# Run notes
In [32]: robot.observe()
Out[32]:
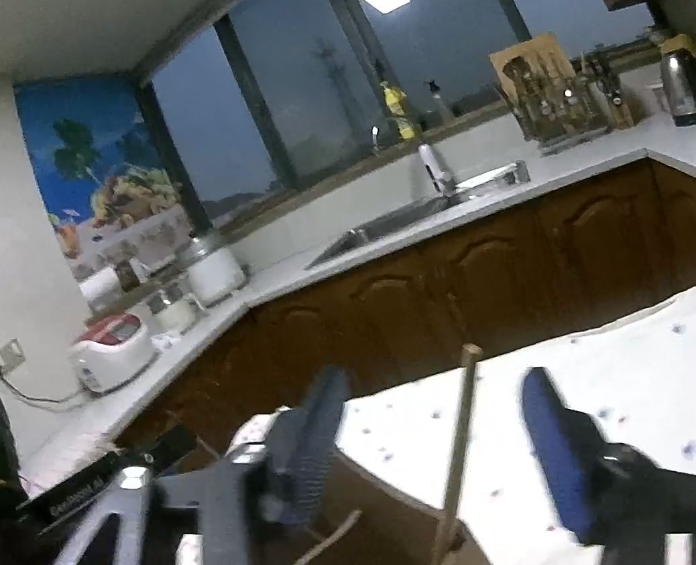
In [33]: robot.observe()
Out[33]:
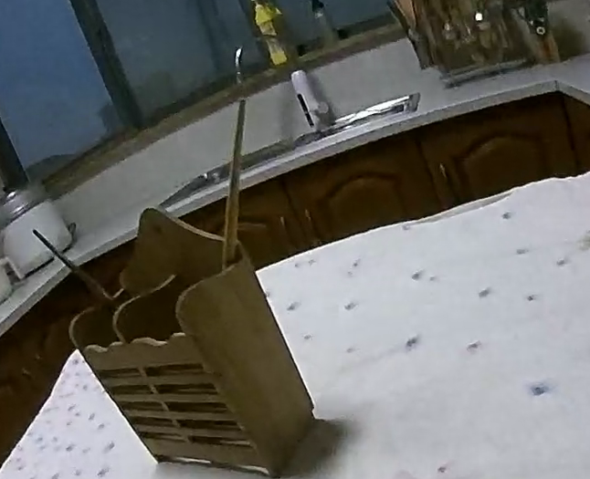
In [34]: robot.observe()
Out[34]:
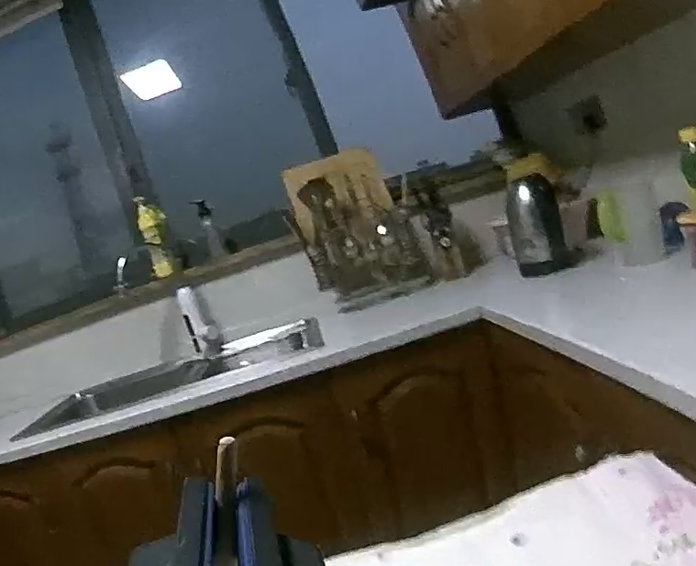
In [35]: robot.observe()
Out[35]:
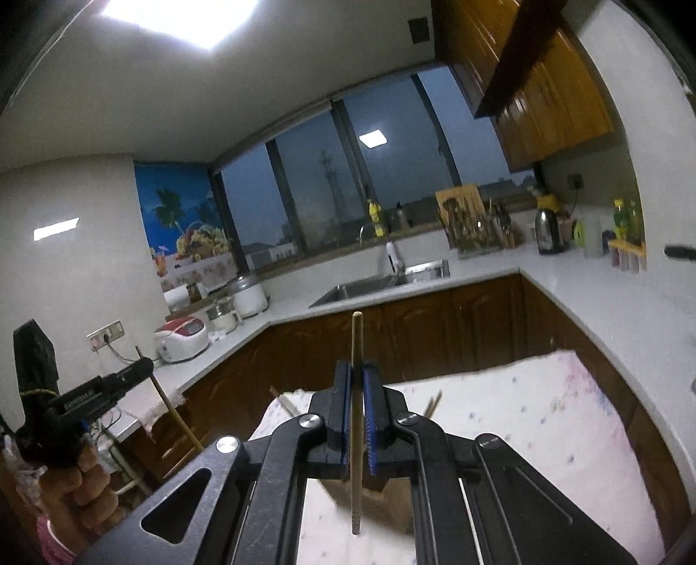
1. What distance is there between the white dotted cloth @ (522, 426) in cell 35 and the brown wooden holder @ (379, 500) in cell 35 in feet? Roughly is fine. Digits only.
1
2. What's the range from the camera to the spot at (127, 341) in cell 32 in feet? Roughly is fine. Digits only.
4
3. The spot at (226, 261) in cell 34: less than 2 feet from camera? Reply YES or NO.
NO
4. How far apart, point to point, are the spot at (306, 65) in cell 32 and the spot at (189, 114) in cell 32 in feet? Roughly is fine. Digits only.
3
